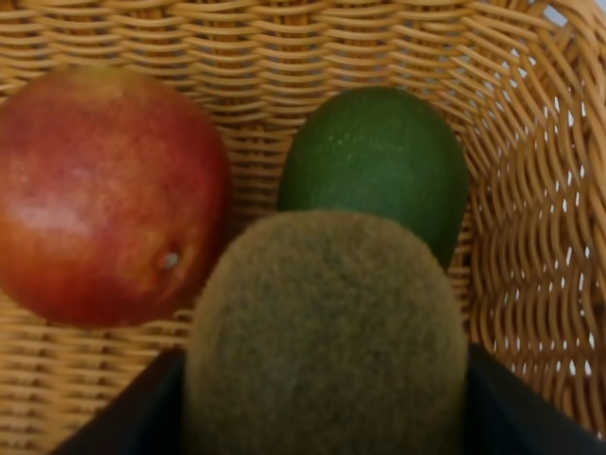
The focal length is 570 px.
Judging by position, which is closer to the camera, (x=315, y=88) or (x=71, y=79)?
(x=71, y=79)

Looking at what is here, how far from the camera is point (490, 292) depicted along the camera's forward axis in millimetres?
192

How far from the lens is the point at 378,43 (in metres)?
0.19

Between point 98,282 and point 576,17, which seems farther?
point 576,17

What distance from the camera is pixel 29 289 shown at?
14.2 centimetres

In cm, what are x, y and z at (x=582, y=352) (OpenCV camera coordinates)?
(7.4, 3.2, 15.1)

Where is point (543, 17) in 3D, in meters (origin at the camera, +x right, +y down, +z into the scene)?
(0.073, -0.065, 0.175)

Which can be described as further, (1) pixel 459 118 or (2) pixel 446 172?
(1) pixel 459 118

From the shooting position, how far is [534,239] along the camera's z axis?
174mm

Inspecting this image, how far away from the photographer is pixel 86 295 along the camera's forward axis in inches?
5.61

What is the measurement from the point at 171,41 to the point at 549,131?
12.4 centimetres

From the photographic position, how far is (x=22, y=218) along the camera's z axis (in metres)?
0.14

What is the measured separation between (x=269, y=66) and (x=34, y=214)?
0.312 ft

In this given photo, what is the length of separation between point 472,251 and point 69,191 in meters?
0.14

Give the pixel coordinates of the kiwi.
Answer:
(327, 331)

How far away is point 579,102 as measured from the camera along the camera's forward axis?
0.17 metres

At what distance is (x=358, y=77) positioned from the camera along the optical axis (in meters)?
0.20

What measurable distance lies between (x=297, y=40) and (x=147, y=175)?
0.08 meters
